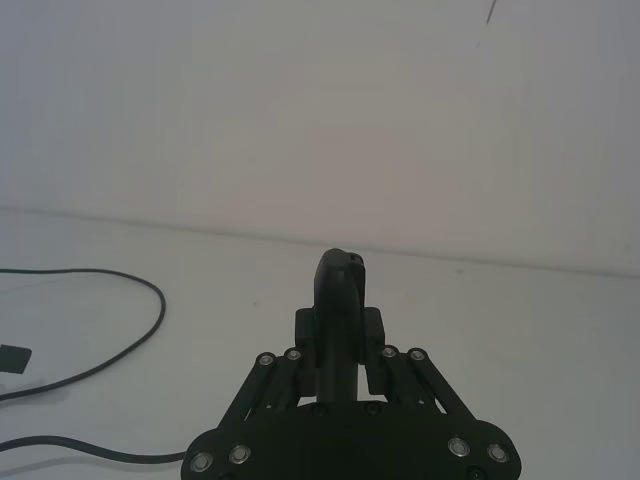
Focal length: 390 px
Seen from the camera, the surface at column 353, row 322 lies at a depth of 153 millimetres.
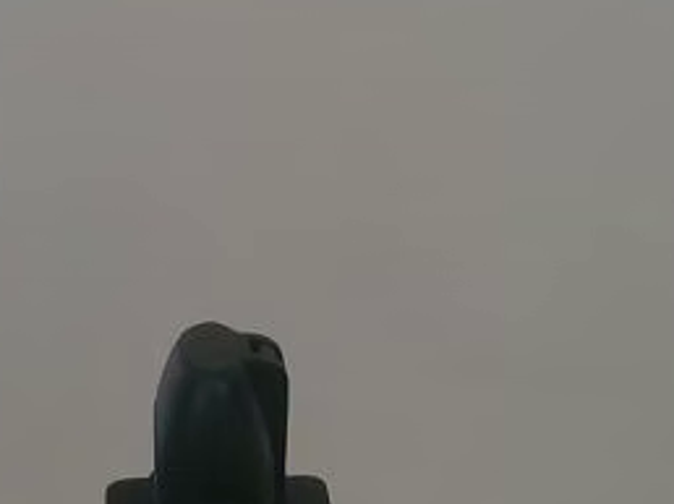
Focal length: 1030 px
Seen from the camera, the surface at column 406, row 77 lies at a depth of 497 millimetres.
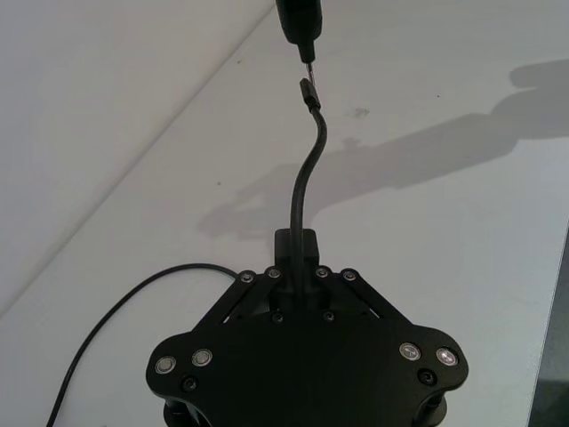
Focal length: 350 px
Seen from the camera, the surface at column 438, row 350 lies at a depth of 102 millimetres.
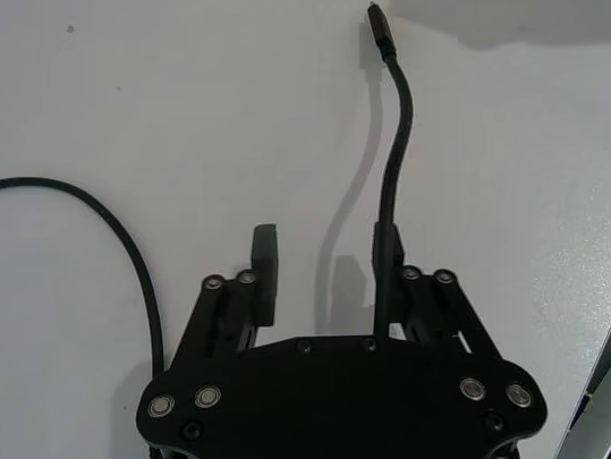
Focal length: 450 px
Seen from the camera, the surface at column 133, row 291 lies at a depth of 208 millimetres.
